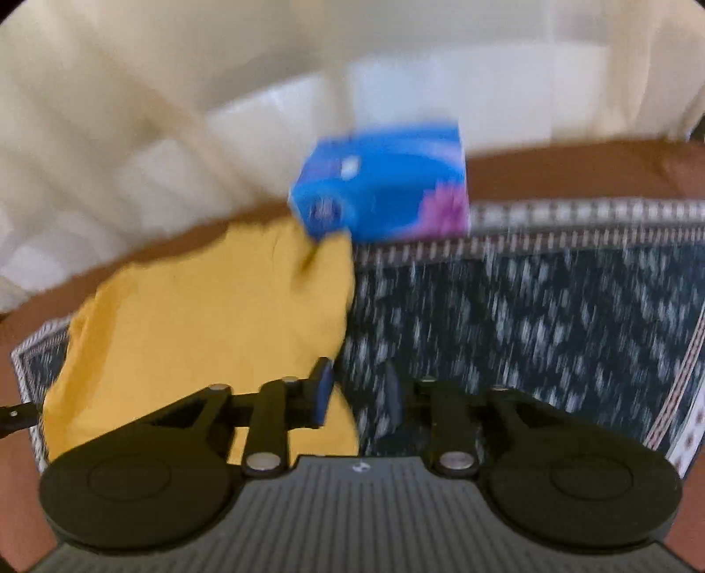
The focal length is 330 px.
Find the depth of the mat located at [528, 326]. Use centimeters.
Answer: ~20.7 cm
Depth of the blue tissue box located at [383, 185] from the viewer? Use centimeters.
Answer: ~21.4 cm
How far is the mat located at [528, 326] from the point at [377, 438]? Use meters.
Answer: ~0.128 m
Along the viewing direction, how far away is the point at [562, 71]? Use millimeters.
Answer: ~201 mm
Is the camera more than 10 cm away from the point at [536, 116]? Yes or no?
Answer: yes
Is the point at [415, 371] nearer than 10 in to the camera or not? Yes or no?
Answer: yes
